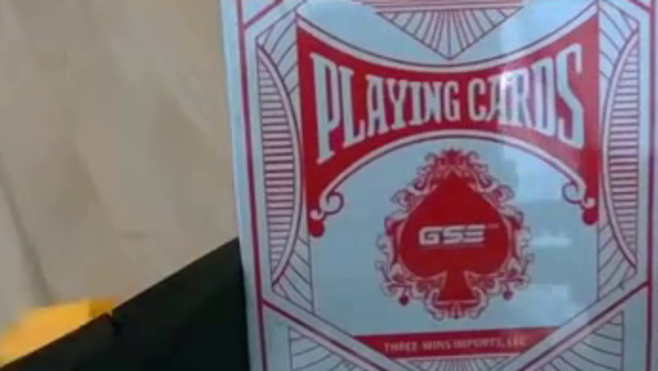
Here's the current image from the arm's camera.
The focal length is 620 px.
> distance from camera to the spot at (128, 59)?
369 millimetres.
> is the spot at (183, 227) further away than 700 millimetres from cam
Answer yes or no.
No.
> What's the camera depth reading for the spot at (529, 301)?
88 millimetres.
